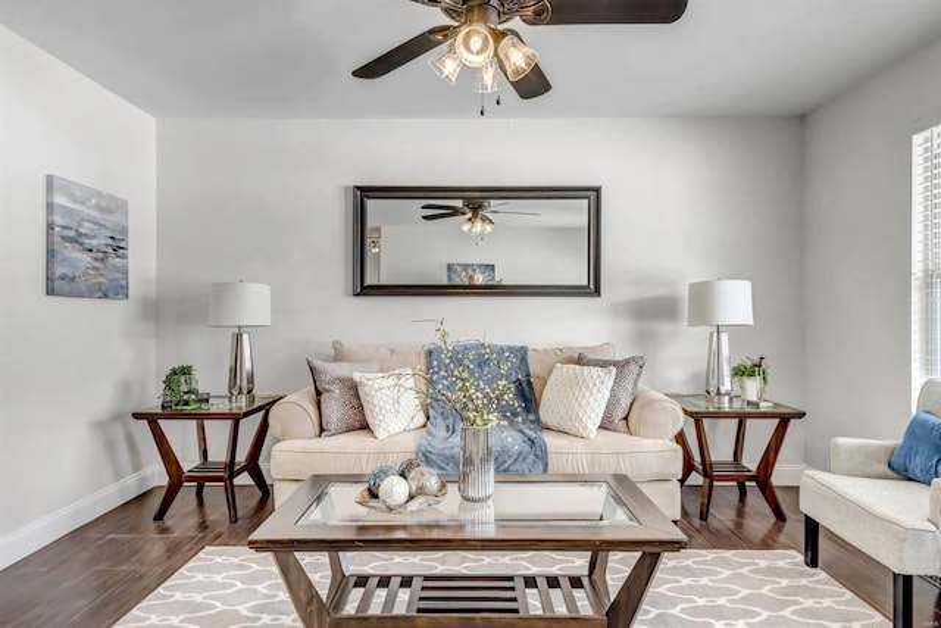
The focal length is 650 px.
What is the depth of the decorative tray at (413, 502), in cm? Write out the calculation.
Opposite edges: (354, 500), (444, 498)
Actual size ≈ 31.1 cm
Size in pixels = sqrt((444 - 354)^2 + (500 - 498)^2) = 90 px
Distance from the camera = focal length * actual size / size in pixels = 650 * 31.1 / 90 = 224.6 cm
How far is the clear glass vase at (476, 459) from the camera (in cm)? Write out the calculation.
Opposite edges: (476, 426), (476, 502)
Actual size ≈ 27.5 cm
Size in pixels = 502 - 426 = 76 px
Distance from the camera = focal length * actual size / size in pixels = 650 * 27.5 / 76 = 235.2 cm
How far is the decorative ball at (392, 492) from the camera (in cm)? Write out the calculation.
Opposite edges: (394, 475), (394, 509)
Actual size ≈ 11.6 cm
Size in pixels = 509 - 475 = 34 px
Distance from the camera = focal length * actual size / size in pixels = 650 * 11.6 / 34 = 221.8 cm
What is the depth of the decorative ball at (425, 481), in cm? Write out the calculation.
Opposite edges: (407, 481), (442, 481)
Actual size ≈ 12.3 cm
Size in pixels = 442 - 407 = 35 px
Distance from the camera = focal length * actual size / size in pixels = 650 * 12.3 / 35 = 228.4 cm
